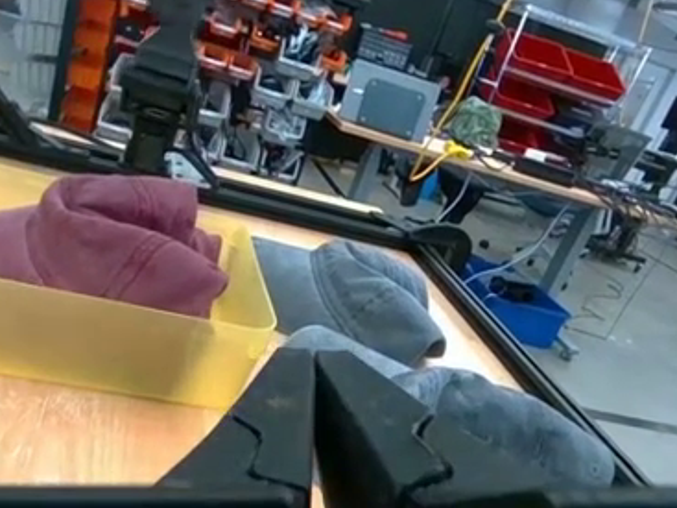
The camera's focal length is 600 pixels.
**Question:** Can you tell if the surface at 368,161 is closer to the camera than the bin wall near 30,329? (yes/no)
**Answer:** No.

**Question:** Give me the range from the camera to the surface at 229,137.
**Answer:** 2.27 m.

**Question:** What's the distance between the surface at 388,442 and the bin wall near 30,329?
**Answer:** 0.31 m.

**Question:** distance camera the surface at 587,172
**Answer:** 3.31 m.

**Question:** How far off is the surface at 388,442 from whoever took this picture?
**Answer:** 0.07 m.

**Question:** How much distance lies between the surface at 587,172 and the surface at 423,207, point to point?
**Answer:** 0.88 m.

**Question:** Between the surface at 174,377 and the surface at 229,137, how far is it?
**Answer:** 2.01 m.

